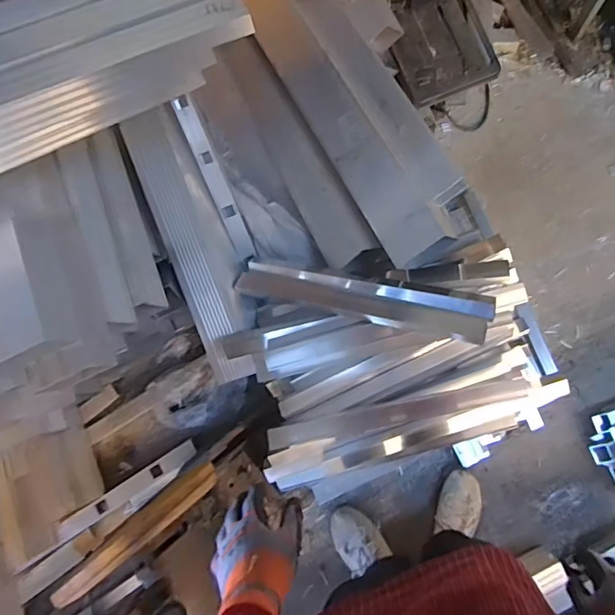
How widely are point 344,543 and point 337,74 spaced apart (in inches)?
41.08

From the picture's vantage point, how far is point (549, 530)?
3.866 feet

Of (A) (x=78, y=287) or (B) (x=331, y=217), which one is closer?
(A) (x=78, y=287)

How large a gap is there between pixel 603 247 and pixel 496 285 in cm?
47.7

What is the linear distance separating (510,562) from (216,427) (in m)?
0.809

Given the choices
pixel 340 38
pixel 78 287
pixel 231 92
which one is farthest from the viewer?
pixel 231 92

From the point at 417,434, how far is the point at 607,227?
2.472 ft

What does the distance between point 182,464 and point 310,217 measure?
0.671 metres

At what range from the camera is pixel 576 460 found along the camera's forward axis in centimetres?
116.5

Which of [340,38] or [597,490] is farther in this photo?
[597,490]

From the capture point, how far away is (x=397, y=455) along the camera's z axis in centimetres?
127.7

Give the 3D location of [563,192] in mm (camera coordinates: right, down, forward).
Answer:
(703, -316, 1223)

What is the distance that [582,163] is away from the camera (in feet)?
4.058

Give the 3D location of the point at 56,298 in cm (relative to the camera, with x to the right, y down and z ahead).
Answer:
(-33.3, -2.4, 73.8)

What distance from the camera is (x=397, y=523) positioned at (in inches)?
47.72

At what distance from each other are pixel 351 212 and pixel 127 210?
1.441ft

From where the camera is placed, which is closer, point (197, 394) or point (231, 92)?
point (231, 92)

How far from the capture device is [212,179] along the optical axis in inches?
42.92

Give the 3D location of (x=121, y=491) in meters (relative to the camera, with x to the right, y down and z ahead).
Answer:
(-0.415, 0.407, 1.318)

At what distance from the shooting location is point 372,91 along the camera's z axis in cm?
98.3

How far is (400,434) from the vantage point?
1.267 meters

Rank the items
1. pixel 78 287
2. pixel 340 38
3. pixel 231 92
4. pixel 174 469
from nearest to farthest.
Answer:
pixel 78 287, pixel 340 38, pixel 231 92, pixel 174 469

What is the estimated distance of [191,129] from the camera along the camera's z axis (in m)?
1.048
